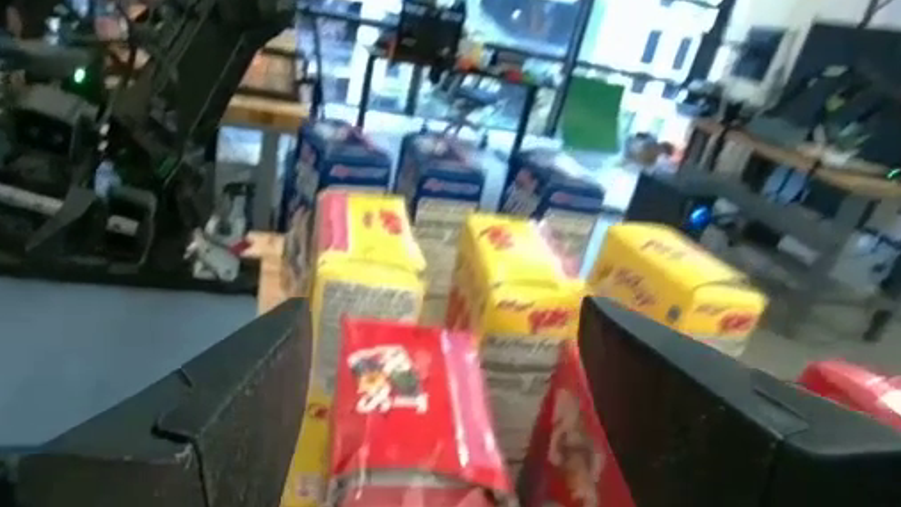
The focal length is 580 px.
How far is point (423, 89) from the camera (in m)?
4.764
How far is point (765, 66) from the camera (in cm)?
378.7
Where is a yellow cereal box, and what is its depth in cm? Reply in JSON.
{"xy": [366, 285], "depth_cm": 21.0}
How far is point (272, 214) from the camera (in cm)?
201.7
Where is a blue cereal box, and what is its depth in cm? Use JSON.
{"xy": [553, 191], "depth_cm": 37.9}
